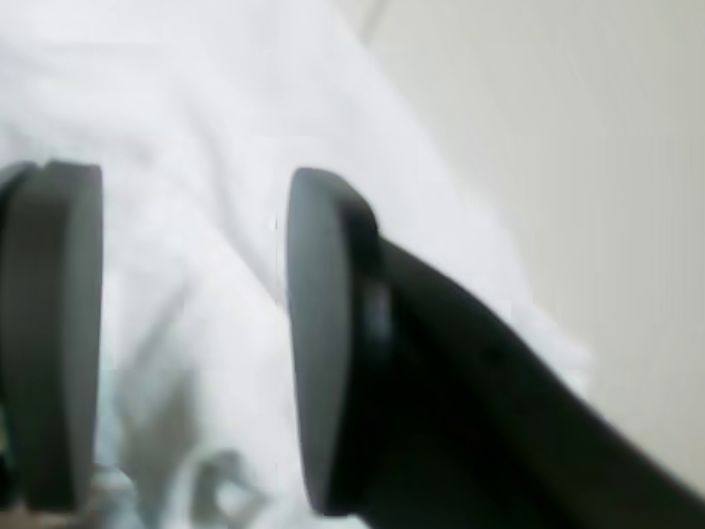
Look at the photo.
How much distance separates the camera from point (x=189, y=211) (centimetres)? 20.9 cm
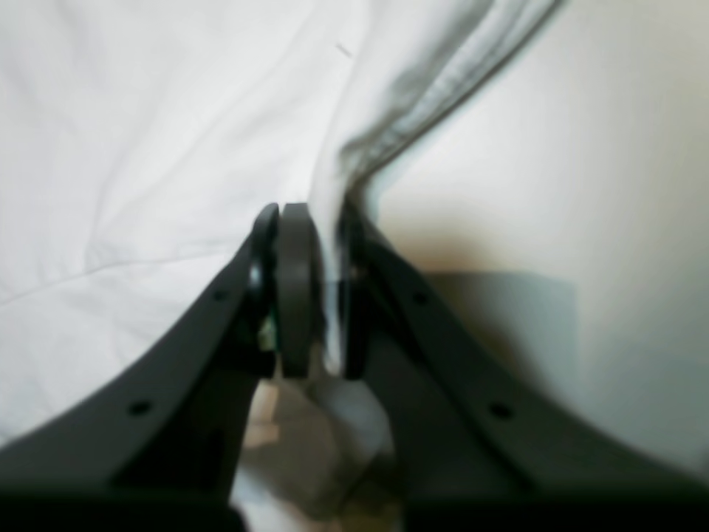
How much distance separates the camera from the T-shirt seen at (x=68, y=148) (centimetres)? 16.0 cm
